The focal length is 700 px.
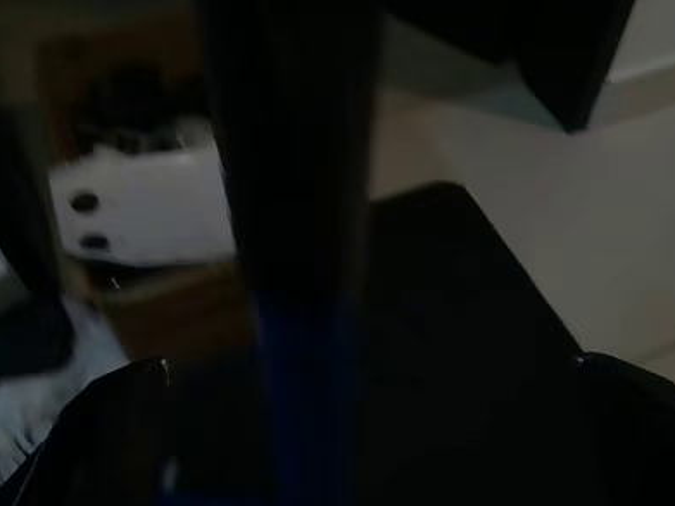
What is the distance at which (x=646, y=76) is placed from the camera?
0.972 metres

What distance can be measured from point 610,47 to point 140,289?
65.7cm

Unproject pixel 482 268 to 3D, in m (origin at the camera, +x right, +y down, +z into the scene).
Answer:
(0.172, 0.019, 0.854)

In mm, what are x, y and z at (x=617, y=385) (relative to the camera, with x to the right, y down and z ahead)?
(38, 18, 96)

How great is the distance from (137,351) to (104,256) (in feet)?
0.376

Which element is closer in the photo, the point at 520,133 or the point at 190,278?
the point at 190,278

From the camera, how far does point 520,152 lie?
987 mm

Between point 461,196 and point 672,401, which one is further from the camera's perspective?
point 461,196

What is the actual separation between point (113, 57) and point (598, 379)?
0.906 m

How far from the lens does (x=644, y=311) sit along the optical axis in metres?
0.845

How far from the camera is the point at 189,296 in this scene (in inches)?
26.62

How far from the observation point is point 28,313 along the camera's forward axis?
2.539 feet

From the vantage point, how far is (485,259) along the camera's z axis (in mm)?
863

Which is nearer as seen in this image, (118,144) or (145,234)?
(145,234)

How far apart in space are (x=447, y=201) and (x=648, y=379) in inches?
32.73

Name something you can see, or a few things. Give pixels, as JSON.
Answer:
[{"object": "dark pole", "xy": [282, 194]}]

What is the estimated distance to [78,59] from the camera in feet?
2.905

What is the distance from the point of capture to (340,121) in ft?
0.263
